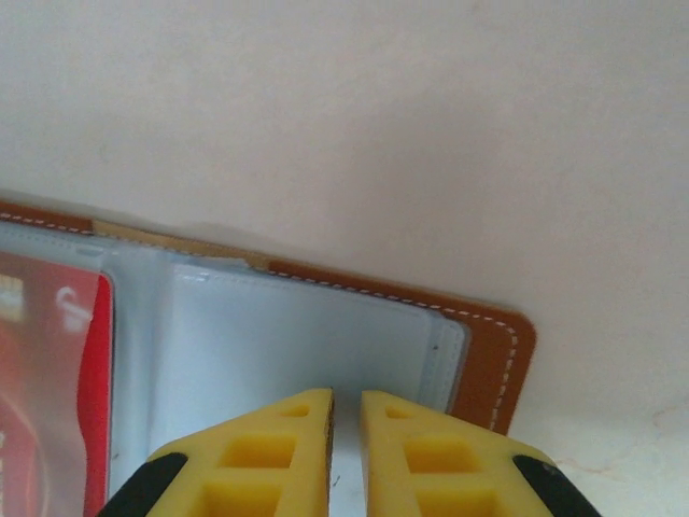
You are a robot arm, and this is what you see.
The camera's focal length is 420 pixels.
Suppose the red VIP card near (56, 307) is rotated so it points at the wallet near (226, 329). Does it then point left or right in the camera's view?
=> right
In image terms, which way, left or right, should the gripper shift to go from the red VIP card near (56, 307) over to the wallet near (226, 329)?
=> right
